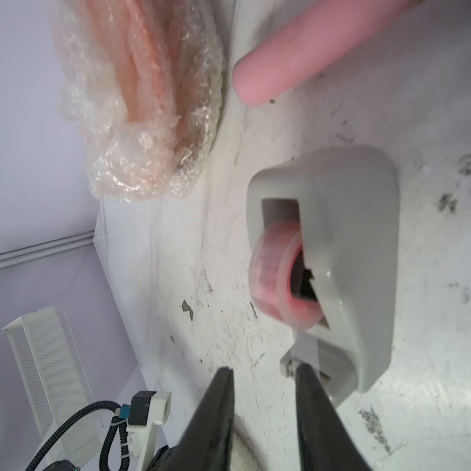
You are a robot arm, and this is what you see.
How much further along its pointing direction must the tool tip go to reach the level of the bubble wrap at pixel (x=138, y=51)?
[a] 11.3 centimetres
[b] 17.8 centimetres
a
In the hand cam, gripper up or down to aim squarely at the bubble wrap at pixel (x=138, y=51)?
[a] down
[b] up
b
Left or right: where is the bubble wrap at pixel (x=138, y=51) relative to the jaws?
[a] left
[b] right
a
